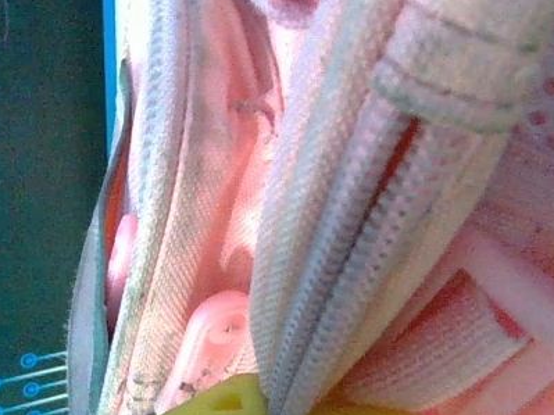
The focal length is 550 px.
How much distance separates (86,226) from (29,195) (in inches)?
2.81

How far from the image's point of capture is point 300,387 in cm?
7.2

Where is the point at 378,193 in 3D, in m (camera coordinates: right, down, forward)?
(0.011, -0.002, 0.061)

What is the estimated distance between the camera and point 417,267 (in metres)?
0.066

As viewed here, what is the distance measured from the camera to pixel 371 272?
64 mm

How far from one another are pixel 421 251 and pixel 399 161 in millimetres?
12

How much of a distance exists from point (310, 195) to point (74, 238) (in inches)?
23.29

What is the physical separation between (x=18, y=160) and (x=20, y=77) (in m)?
0.084

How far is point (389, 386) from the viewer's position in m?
0.077

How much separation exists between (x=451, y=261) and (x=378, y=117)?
0.087 ft

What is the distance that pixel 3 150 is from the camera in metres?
0.549

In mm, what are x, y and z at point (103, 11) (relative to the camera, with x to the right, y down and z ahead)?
(-183, -207, 570)

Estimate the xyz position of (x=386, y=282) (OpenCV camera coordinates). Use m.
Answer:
(0.013, 0.009, 0.065)

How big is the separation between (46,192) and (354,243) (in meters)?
0.577

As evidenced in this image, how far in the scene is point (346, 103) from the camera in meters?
0.060

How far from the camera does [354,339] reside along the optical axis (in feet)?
0.224

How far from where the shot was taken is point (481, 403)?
0.264 feet

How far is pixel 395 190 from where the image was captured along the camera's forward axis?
0.197ft
